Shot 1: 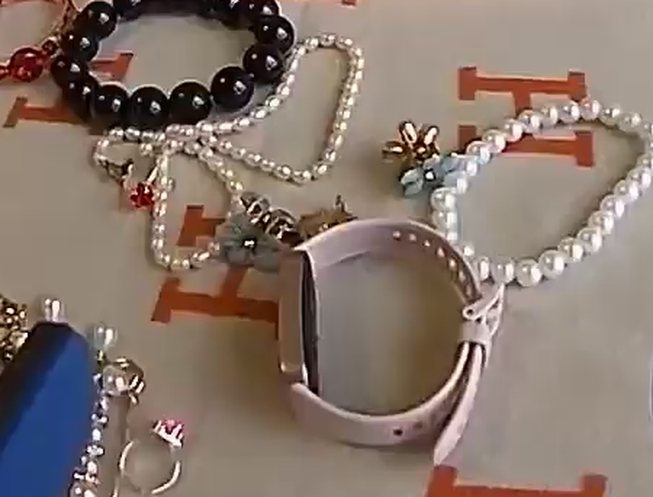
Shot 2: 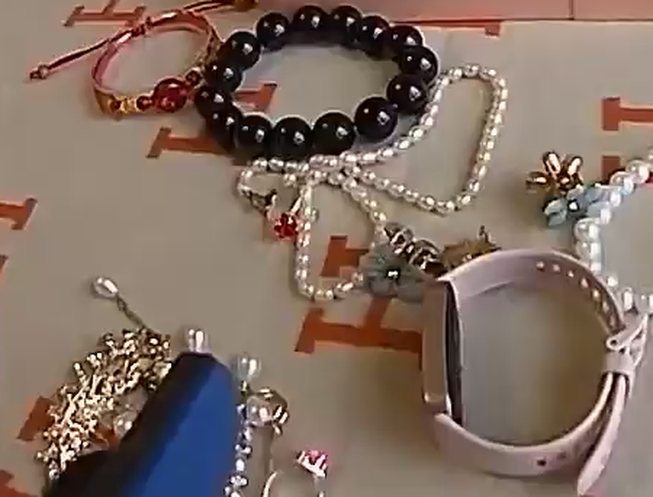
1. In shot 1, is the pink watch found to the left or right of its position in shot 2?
left
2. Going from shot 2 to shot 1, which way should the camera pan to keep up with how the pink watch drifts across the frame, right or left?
left
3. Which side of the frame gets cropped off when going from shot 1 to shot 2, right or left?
right
